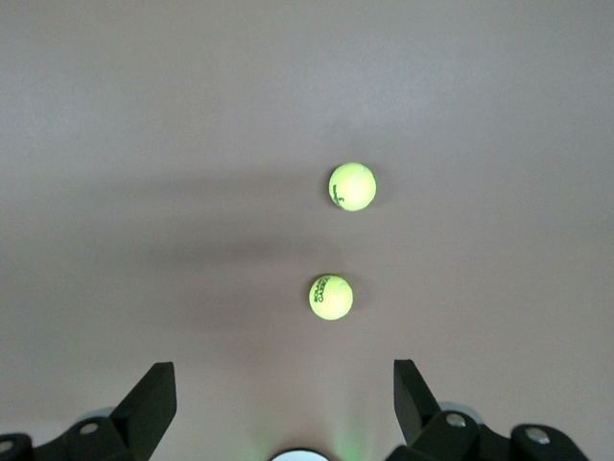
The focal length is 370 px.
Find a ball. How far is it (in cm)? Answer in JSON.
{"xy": [352, 181], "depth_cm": 50.8}
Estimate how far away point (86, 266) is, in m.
0.605
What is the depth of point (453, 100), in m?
0.530
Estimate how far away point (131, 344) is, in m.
0.644
